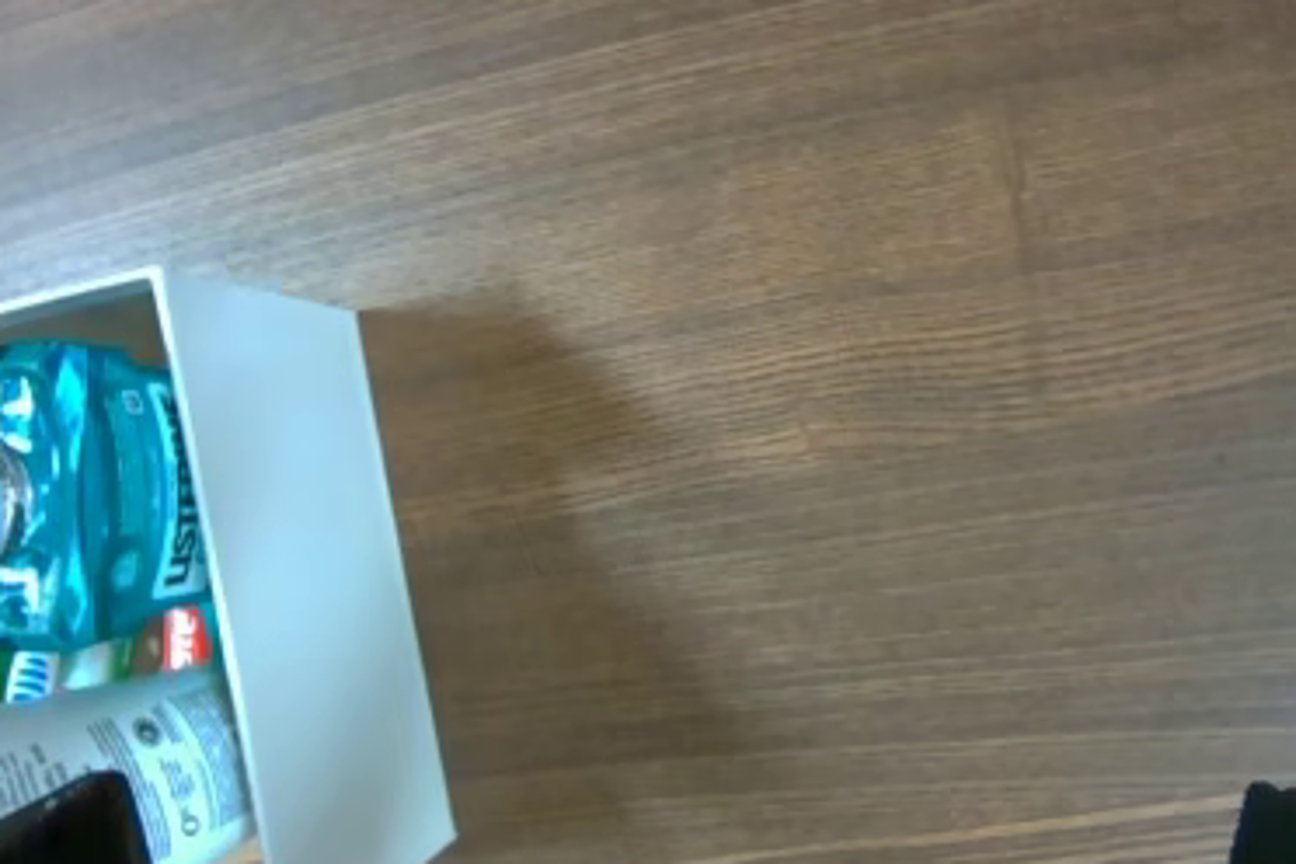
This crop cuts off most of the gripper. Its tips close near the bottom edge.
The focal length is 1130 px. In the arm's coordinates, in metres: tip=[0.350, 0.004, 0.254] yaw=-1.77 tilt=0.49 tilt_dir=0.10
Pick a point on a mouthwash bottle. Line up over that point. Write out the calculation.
Mouthwash bottle: pixel (26, 503)
Going straight down, the gripper lands at: (853, 559)
Gap right in the image ≈ -0.179 m
Gap up in the image ≈ 0.020 m
Image right, in the arm's axes = (cos(yaw), sin(yaw)) = (cos(-1.77), sin(-1.77)) = (-0.198, -0.980)
Image up, in the arm's axes = (-sin(yaw), cos(yaw)) = (0.980, -0.198)
Move = gap right × image right + gap up × image up = -0.179 × (-0.198, -0.980) + 0.020 × (0.980, -0.198) = (0.055, 0.171) m
New position = tip + move = (0.350, 0.004) + (0.055, 0.171) = (0.405, 0.175) m
Length of the move = √(0.055² + 0.171²) = 0.180 m
Lined up before the move (within 0.02 m)? 0.180 ≥ 0.02, so no
